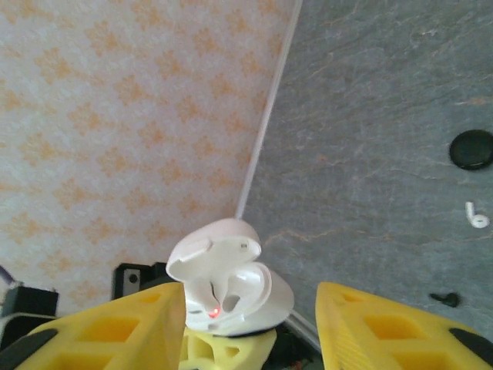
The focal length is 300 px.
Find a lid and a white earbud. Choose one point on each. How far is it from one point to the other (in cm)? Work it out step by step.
Lid: pixel (225, 244), depth: about 12.2 cm
White earbud: pixel (478, 221), depth: about 35.2 cm
Offset across the image: about 28.2 cm
Depth offset = 35.2 - 12.2 = 23.0 cm
Straight-line distance = sqrt(offset across the image^2 + depth offset^2) = sqrt(28.2^2 + 23.0^2) = 36.4 cm
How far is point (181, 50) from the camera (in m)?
0.61
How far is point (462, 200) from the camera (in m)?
0.37
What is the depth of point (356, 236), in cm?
47.5
